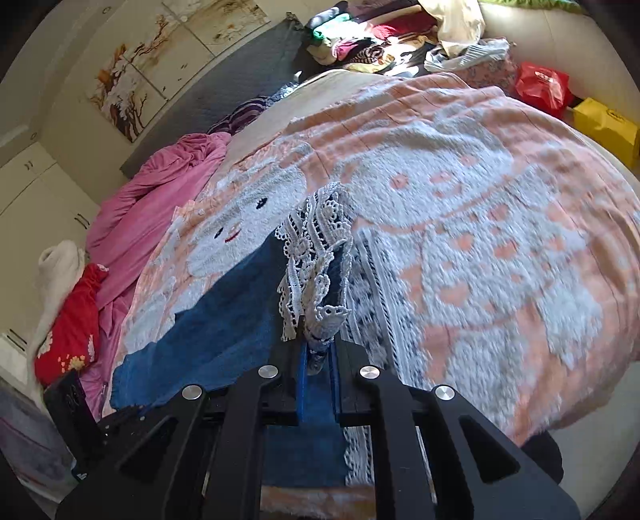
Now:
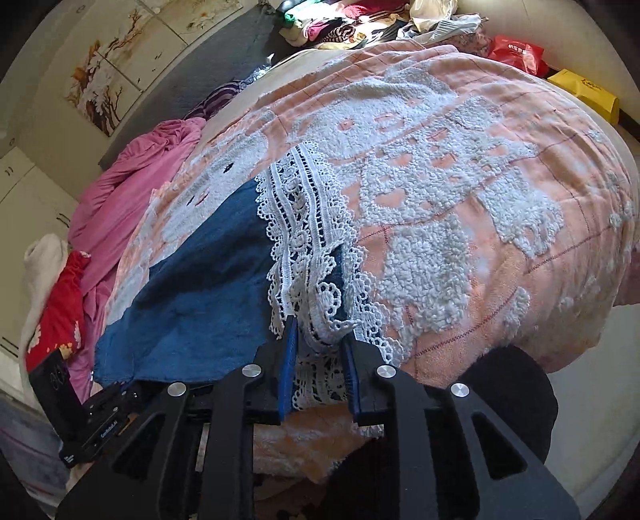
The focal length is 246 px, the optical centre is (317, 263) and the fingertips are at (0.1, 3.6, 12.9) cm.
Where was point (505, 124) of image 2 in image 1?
[561, 203]
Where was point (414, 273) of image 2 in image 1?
[472, 382]
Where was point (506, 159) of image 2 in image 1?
[564, 256]
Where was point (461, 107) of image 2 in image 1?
[520, 179]
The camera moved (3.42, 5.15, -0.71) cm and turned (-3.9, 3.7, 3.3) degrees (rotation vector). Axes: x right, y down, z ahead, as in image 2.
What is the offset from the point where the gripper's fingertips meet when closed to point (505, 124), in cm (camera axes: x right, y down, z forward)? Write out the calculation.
Same point in image 1: (561, 203)
Lens distortion: too large to triangulate
Estimated depth ≈ 14.1 cm
Right of the camera ≈ 16.5 cm
Down from the camera ≈ -12.2 cm
Offset = (right, down, depth) - fingertips = (16.5, -12.2, 14.1) - (0.1, 3.6, 12.9) = (16.4, -15.8, 1.2) cm
Between the fingers? no
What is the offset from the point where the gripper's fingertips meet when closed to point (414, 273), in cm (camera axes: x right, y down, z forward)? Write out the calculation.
Same point in image 1: (472, 382)
Lens distortion: too large to triangulate
Estimated depth ≈ 12.8 cm
Right of the camera ≈ 5.3 cm
Down from the camera ≈ 0.6 cm
Offset = (right, down, depth) - fingertips = (5.3, 0.6, 12.8) - (0.1, 3.6, 12.9) = (5.2, -3.0, -0.1) cm
Between the fingers? no
